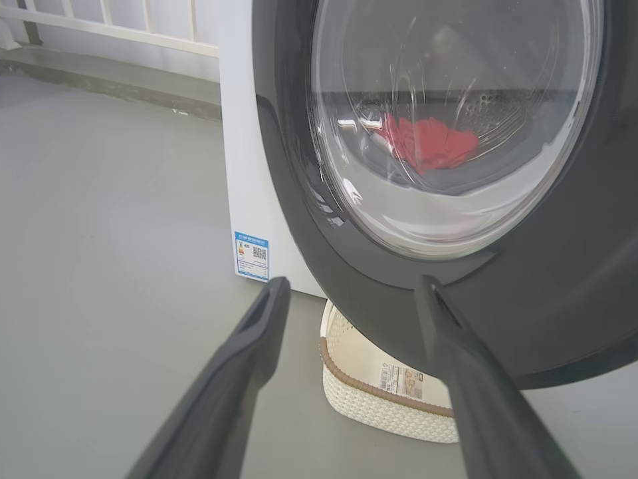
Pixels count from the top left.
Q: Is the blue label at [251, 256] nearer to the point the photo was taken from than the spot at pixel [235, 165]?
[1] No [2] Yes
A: [1]
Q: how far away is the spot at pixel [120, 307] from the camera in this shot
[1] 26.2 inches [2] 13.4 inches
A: [1]
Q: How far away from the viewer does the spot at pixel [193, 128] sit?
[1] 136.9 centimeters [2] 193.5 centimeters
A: [1]
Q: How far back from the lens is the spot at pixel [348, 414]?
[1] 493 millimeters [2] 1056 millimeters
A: [1]
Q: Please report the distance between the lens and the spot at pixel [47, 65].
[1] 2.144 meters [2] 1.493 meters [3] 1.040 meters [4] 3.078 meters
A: [2]
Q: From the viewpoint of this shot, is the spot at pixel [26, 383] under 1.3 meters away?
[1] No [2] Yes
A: [2]
